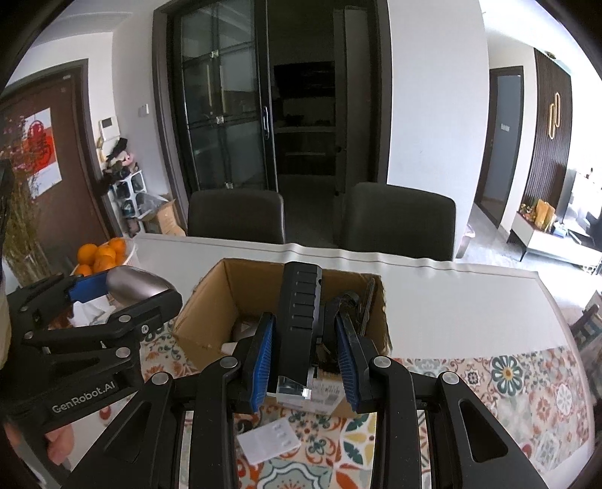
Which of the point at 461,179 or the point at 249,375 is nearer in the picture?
the point at 249,375

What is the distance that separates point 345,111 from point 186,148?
1.19 metres

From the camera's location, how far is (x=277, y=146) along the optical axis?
3076 mm

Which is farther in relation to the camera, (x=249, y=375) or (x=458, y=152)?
(x=458, y=152)

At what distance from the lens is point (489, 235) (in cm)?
204.7

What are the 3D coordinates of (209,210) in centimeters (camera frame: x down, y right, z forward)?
(-16.2, -31.2, 71.0)

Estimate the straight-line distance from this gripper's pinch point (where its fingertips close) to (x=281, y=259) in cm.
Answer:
45.8

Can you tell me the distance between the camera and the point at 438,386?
6.3 centimetres

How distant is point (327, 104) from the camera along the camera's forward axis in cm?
265.5

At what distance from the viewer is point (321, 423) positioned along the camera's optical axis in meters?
0.27

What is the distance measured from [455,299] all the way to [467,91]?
1.21m

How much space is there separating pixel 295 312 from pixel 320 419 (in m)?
0.26

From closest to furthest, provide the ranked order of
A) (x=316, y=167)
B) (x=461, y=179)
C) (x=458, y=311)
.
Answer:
1. (x=458, y=311)
2. (x=461, y=179)
3. (x=316, y=167)

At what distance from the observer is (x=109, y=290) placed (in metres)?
0.13

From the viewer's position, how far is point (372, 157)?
53.95 inches

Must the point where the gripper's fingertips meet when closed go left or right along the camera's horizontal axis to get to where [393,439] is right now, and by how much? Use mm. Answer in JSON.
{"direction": "right", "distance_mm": 22}

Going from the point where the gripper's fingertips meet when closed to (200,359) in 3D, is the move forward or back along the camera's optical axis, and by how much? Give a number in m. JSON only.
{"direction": "forward", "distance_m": 0.110}

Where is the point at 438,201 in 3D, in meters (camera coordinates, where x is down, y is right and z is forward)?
(-0.187, 0.434, 0.643)

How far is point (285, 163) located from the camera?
3.18 m

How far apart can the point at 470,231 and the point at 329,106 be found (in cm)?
239.8

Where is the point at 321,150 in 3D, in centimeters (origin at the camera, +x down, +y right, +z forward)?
(-151.4, 23.9, 298.8)

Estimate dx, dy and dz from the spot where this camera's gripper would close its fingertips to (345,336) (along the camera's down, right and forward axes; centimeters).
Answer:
(-0.2, 1.7, -3.1)

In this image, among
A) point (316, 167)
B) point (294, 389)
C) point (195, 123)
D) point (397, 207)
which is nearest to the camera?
point (294, 389)

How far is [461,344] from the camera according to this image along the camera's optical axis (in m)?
0.35

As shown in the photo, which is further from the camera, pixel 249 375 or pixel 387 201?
pixel 387 201

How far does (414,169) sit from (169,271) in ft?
4.25

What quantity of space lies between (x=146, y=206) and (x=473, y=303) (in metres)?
2.06
